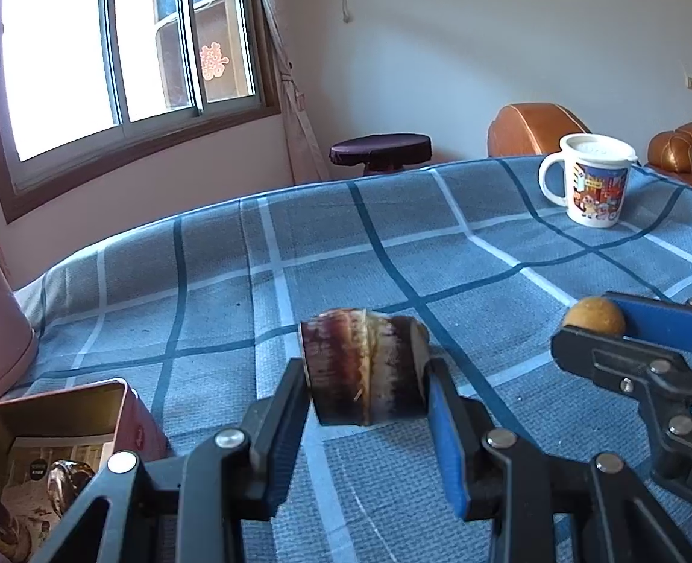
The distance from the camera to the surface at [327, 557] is 0.13 m.
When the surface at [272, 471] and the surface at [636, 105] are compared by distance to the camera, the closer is the surface at [272, 471].
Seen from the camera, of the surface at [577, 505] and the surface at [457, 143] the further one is the surface at [457, 143].
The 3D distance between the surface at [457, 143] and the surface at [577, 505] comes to 2.58 m.
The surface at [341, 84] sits 2.31 m from the camera.
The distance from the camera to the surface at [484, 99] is 2.11 m.
